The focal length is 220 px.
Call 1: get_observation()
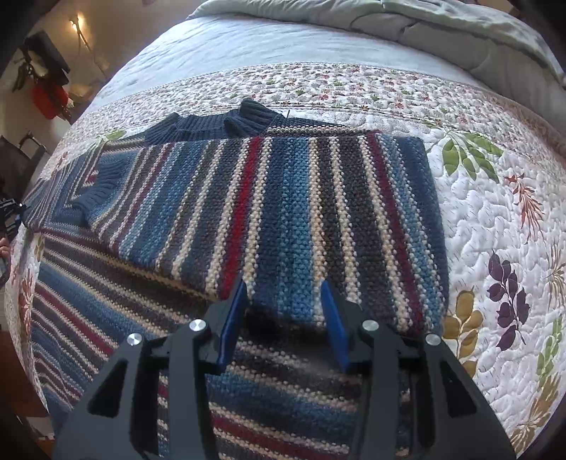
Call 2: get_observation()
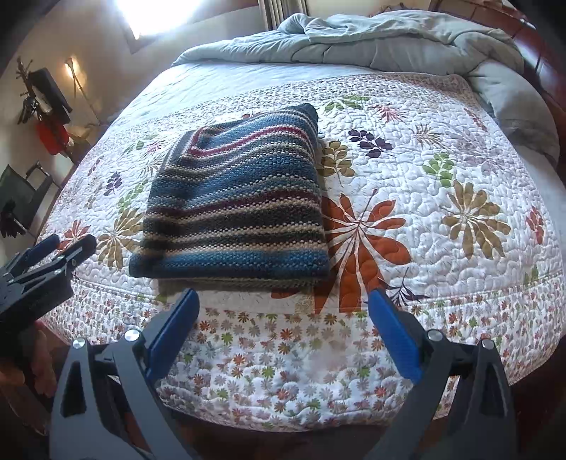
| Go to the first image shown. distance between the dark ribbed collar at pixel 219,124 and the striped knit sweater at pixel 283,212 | 0.160 m |
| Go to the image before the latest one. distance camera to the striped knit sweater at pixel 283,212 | 0.152 m |
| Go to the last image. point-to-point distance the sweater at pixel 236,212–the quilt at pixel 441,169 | 0.325 m |
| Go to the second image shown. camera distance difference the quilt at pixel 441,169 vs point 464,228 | 0.053 m |
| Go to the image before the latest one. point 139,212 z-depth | 0.176 m |
